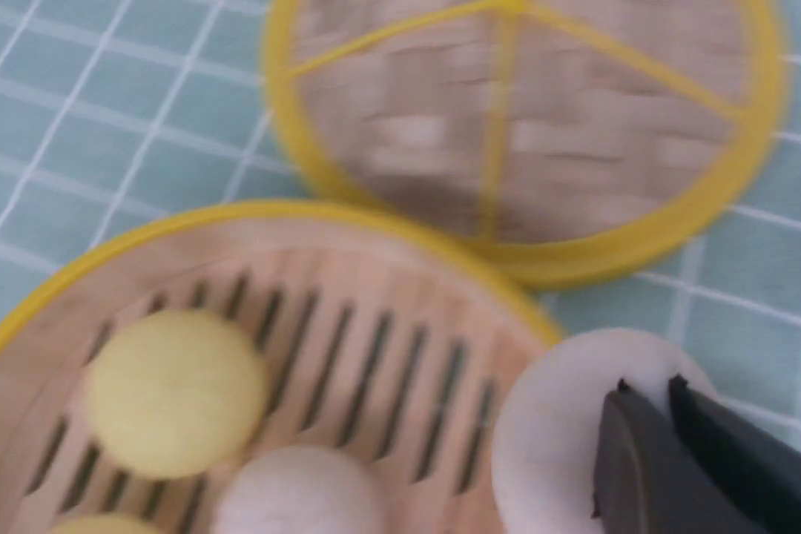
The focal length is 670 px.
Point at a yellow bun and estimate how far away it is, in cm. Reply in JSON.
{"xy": [176, 383], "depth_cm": 21.1}
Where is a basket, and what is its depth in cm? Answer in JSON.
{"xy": [397, 332], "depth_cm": 24.9}
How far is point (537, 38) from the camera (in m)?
0.284
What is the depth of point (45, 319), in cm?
23.0
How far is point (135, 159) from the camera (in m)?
0.345
